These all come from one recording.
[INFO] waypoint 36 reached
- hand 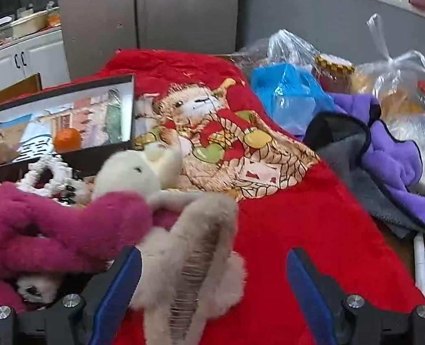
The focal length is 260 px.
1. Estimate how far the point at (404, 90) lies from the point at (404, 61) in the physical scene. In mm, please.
The distance separating the point at (404, 61) and the point at (404, 90) is roughly 74 mm.
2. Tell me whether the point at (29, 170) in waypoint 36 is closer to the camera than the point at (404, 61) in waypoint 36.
yes
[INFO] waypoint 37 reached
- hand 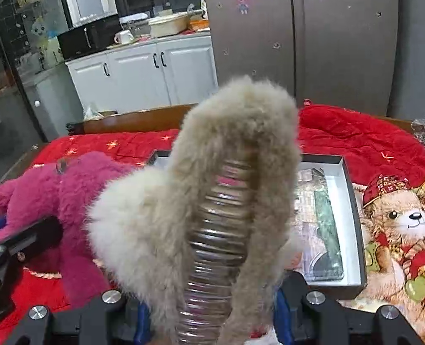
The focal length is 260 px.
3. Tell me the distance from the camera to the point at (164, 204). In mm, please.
The point at (164, 204) is at a depth of 77 mm.
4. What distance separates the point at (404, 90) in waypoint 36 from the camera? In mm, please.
The picture puts the point at (404, 90) in waypoint 36 at a depth of 306 mm.
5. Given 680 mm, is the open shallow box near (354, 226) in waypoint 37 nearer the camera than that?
yes
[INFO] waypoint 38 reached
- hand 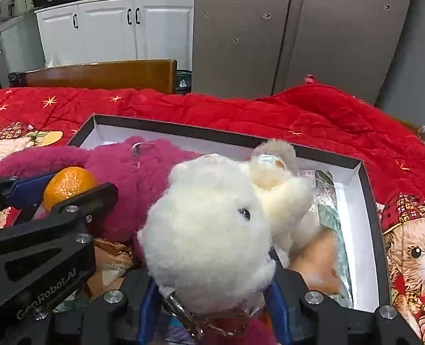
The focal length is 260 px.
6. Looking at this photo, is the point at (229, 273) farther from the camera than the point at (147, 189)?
no
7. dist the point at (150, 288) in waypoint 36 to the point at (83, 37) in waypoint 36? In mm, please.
The vector from the point at (150, 288) in waypoint 36 to the point at (83, 37) in waypoint 36 has a length of 1312 mm.
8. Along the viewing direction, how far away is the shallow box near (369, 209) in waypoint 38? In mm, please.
The scene depth at the shallow box near (369, 209) in waypoint 38 is 213 mm.
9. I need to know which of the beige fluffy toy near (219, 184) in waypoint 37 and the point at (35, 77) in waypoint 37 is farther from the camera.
Seen from the camera, of the beige fluffy toy near (219, 184) in waypoint 37 and the point at (35, 77) in waypoint 37 the further one is the point at (35, 77) in waypoint 37.
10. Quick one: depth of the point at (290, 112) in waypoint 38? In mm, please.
The camera is separated from the point at (290, 112) in waypoint 38 by 358 mm.
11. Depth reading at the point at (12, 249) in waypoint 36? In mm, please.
The camera is separated from the point at (12, 249) in waypoint 36 by 126 mm.
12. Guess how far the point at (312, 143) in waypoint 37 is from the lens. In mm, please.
The scene depth at the point at (312, 143) in waypoint 37 is 446 mm.
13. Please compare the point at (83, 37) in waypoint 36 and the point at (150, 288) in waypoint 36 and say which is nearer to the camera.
The nearer to the camera, of the point at (83, 37) in waypoint 36 and the point at (150, 288) in waypoint 36, is the point at (150, 288) in waypoint 36.
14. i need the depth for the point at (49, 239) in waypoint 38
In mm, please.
From the lens, the point at (49, 239) in waypoint 38 is about 93 mm away.
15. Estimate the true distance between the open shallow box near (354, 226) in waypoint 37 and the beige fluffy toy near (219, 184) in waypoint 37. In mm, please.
Measured in 3D, the distance from the open shallow box near (354, 226) in waypoint 37 to the beige fluffy toy near (219, 184) in waypoint 37 is 272 mm.
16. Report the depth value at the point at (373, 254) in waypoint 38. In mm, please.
The point at (373, 254) in waypoint 38 has a depth from the camera of 185 mm.
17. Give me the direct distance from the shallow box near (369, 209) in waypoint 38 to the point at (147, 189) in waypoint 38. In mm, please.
Taking depth into account, the shallow box near (369, 209) in waypoint 38 and the point at (147, 189) in waypoint 38 are 202 mm apart.
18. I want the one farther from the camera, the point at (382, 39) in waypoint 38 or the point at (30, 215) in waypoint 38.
Between the point at (382, 39) in waypoint 38 and the point at (30, 215) in waypoint 38, the object deeper in the scene is the point at (382, 39) in waypoint 38.
